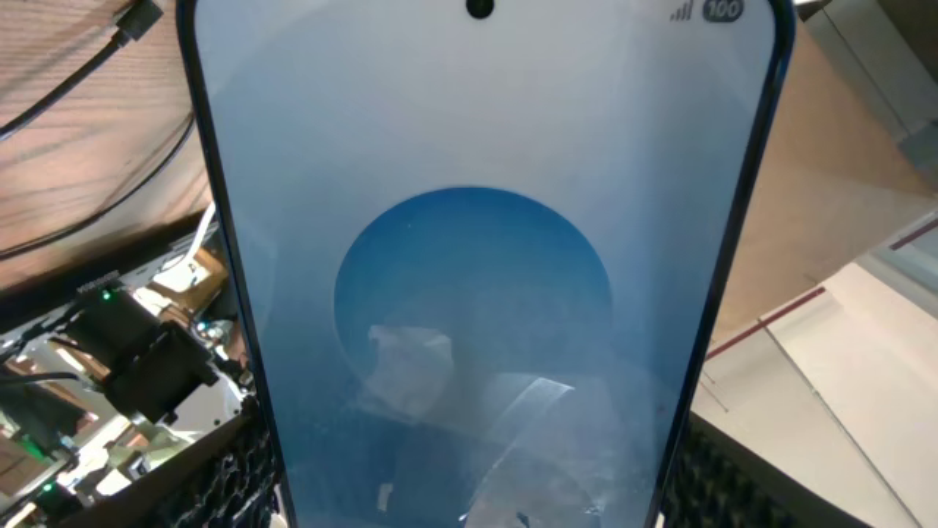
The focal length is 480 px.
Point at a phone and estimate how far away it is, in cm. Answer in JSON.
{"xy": [484, 156], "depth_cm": 6.8}
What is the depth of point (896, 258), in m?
2.20
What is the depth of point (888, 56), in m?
0.73
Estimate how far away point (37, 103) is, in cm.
24.6
